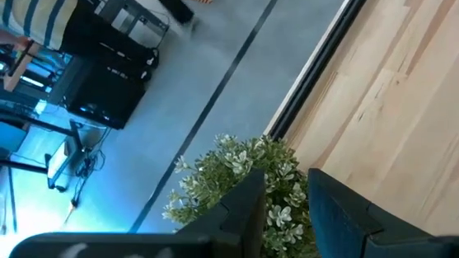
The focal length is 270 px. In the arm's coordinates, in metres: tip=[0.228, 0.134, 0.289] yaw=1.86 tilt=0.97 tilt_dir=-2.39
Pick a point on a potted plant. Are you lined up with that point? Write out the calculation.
Potted plant: at (222, 168)
Going straight down, the gripper lands at: (404, 242)
Gap right in the image ≈ -0.116 m
Gap up in the image ≈ 0.054 m
Image right, in the arm's axes = (cos(yaw), sin(yaw)) = (cos(1.86), sin(1.86)) = (-0.285, 0.958)
Image up, in the arm's axes = (-sin(yaw), cos(yaw)) = (-0.958, -0.285)
Move = gap right × image right + gap up × image up = -0.116 × (-0.285, 0.958) + 0.054 × (-0.958, -0.285) = (-0.019, -0.127) m
Target = tip + move = (0.228, 0.134) + (-0.019, -0.127) = (0.209, 0.007) m
Length of the move = √((-0.019)² + (-0.127)²) = 0.128 m
Lined up (within 0.02 m)? 0.128 ≥ 0.02, so no
